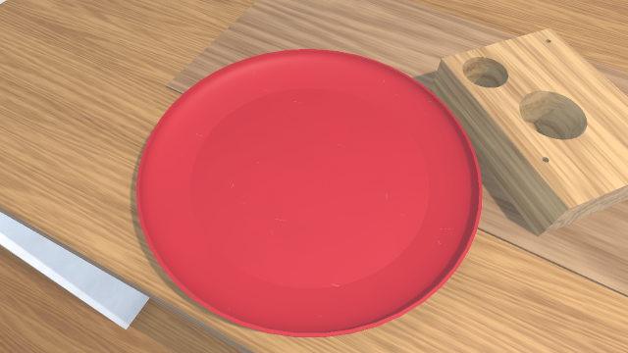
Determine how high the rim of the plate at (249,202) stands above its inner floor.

15 millimetres.

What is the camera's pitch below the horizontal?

56°.

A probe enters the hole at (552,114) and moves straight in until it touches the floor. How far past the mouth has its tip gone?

33 millimetres.

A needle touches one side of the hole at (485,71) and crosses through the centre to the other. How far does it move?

33 millimetres.

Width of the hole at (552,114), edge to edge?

45 millimetres.

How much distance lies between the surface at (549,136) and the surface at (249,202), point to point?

233 millimetres.

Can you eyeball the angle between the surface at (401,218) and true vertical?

90°.

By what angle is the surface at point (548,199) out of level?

90°.

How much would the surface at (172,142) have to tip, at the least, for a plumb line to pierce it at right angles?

21°.

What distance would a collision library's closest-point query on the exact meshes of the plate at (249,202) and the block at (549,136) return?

7 millimetres.

